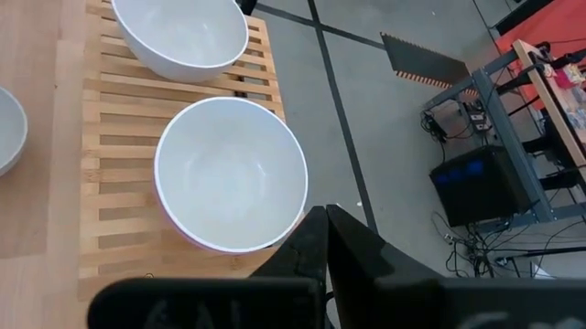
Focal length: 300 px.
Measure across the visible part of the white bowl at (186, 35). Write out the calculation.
True size ≈ 13.5 cm
Edge pixels: (125, 41), (247, 41)
Size in pixels = 247 − 125 = 122 px
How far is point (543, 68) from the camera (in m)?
1.989
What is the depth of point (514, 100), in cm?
287.2
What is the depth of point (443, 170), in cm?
225.2
